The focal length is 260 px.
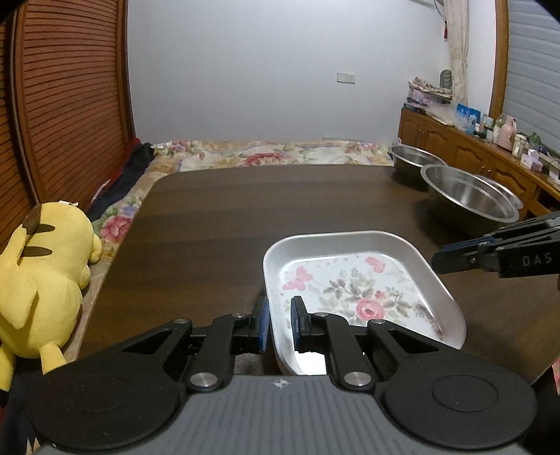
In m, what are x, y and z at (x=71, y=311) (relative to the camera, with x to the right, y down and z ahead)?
(-0.444, 0.142, 0.395)

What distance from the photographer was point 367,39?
161.0cm

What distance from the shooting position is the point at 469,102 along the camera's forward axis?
1523 mm

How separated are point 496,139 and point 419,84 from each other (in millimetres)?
875

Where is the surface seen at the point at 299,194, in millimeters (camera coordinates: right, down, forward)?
(22, -72, 378)

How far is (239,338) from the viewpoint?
0.096 m

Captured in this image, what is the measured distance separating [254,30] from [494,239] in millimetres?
2151

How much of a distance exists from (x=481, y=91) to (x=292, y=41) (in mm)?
1581

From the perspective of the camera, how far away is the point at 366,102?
1.970 meters

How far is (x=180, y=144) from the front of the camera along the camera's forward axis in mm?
1268

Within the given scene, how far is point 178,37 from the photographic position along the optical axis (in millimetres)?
1426

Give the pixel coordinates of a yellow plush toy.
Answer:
(39, 276)

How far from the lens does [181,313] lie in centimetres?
20.1

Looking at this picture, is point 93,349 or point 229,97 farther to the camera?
point 229,97

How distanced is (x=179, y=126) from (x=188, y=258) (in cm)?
206.5

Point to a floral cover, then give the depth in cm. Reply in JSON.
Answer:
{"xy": [265, 156], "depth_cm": 126.6}

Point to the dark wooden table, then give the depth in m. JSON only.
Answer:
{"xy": [245, 210], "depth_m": 0.338}

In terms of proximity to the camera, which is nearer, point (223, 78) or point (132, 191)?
point (132, 191)

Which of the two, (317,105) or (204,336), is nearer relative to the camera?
(204,336)

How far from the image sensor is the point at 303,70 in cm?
176.2
